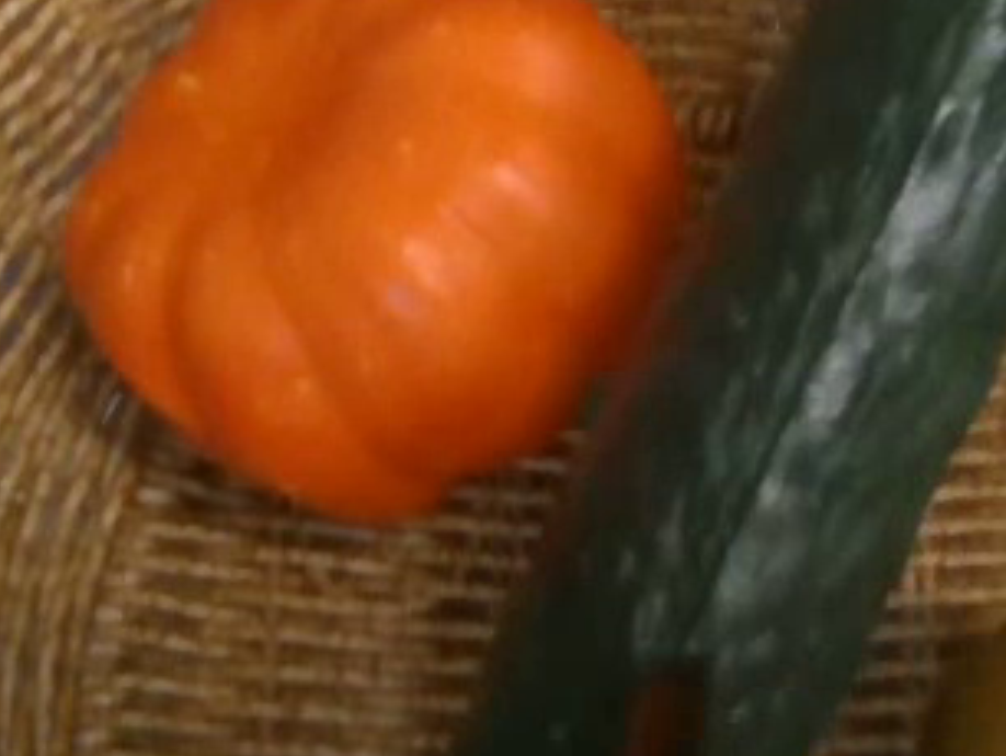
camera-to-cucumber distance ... 210 mm.
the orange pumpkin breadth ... 76 mm.
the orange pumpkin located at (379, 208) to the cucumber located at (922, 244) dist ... 68 mm.
